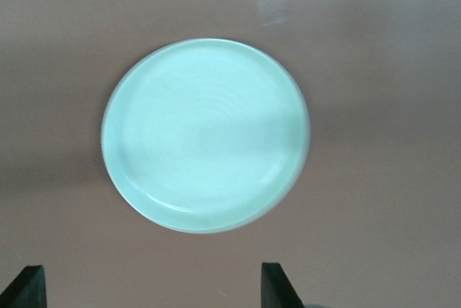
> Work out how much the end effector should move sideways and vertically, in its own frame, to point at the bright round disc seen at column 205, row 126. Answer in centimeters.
right by 3.6 cm / up by 5.2 cm
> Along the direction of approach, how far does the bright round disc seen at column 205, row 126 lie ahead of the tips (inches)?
7.3 in
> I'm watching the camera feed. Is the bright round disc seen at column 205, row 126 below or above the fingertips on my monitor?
above
